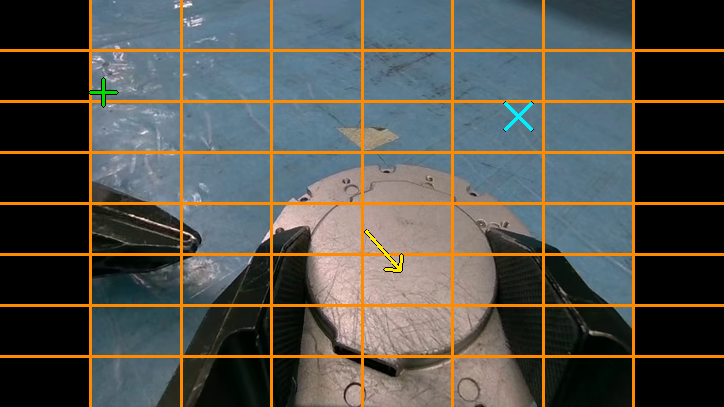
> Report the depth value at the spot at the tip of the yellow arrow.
91 millimeters.
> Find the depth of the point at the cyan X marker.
218 millimeters.
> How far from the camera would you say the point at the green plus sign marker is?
219 millimeters.
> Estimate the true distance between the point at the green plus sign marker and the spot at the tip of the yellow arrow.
240 millimeters.
